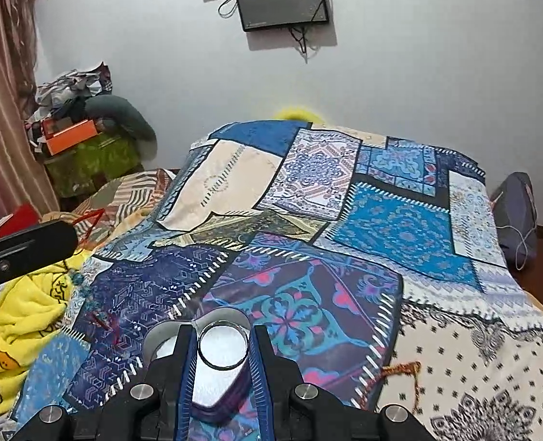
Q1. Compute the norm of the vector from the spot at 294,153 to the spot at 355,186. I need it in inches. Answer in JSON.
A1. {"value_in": 7.2}

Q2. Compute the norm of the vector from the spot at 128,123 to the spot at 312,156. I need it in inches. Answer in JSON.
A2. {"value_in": 50.1}

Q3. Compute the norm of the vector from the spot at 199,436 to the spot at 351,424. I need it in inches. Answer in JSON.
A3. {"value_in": 7.2}

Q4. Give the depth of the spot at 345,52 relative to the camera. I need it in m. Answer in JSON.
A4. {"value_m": 1.194}

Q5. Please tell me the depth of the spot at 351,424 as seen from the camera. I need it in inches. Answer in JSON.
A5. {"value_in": 2.5}

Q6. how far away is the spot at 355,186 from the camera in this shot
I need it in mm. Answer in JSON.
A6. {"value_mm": 620}

